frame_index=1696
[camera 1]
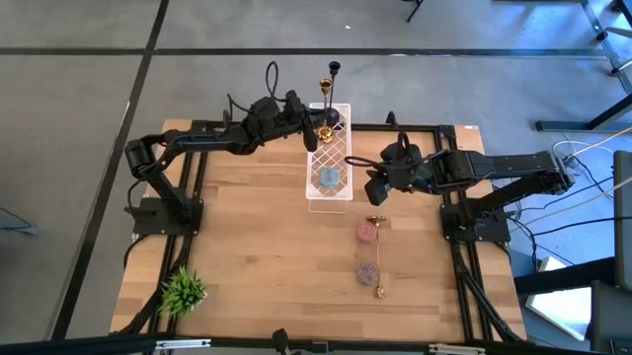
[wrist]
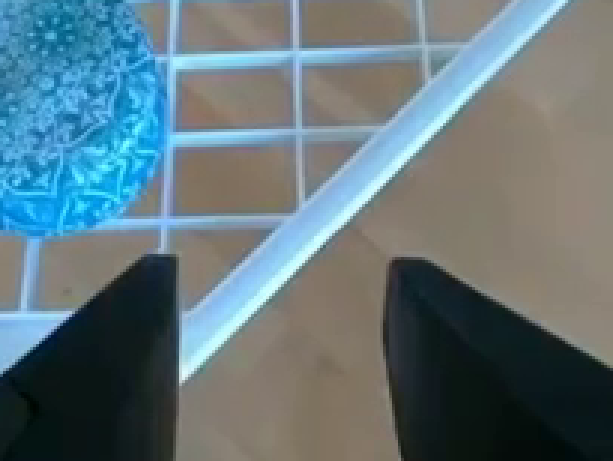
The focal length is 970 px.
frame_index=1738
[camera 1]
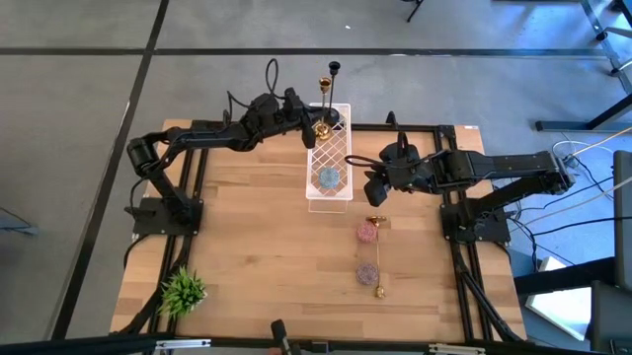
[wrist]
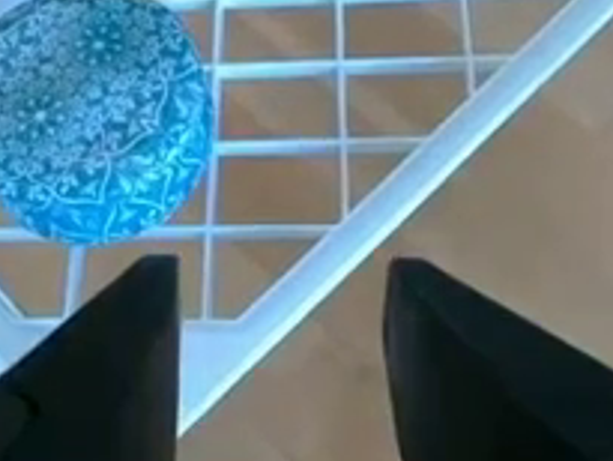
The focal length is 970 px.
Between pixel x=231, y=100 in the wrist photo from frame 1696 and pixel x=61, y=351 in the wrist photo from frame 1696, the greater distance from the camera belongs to pixel x=231, y=100 in the wrist photo from frame 1696.
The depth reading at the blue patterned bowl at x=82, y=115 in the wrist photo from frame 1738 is 22.2 cm.
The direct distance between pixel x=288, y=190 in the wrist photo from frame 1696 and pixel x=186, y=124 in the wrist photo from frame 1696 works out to 5.6 cm.
